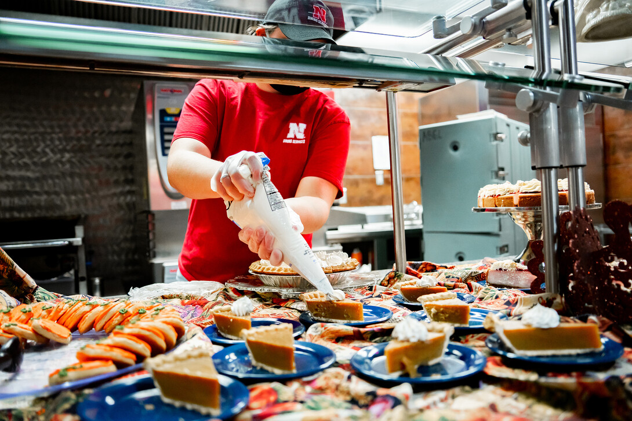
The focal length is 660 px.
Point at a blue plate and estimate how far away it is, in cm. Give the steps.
Location: (560, 359)
Endpoints: (487, 347), (620, 356)
Size in pixels = √((620 − 487)² + (356 − 347)²) = 133 px
Physical size ≈ 17.5 cm
Depth = focal length × physical size / size in pixels = 660 × 17.5 / 133 = 86.8 cm
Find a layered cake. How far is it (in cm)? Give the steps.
Location: (525, 194)
Endpoints: (478, 196), (594, 191)
Size in pixels = √((594 − 478)² + (196 − 191)²) = 116 px
Physical size ≈ 29.1 cm
Depth = focal length × physical size / size in pixels = 660 × 29.1 / 116 = 165.6 cm
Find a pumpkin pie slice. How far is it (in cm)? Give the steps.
Location: (547, 337)
Endpoints: (491, 329), (602, 343)
Size in pixels = √((602 − 491)² + (343 − 329)²) = 112 px
Physical size ≈ 14.9 cm
Depth = focal length × physical size / size in pixels = 660 × 14.9 / 112 = 87.8 cm
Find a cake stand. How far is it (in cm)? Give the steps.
Location: (529, 223)
Endpoints: (472, 211), (599, 207)
Size in pixels = √((599 − 472)² + (211 − 207)²) = 127 px
Physical size ≈ 28.3 cm
Depth = focal length × physical size / size in pixels = 660 × 28.3 / 127 = 147.1 cm
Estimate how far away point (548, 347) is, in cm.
89.4
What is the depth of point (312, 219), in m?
1.602
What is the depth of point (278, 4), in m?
1.057
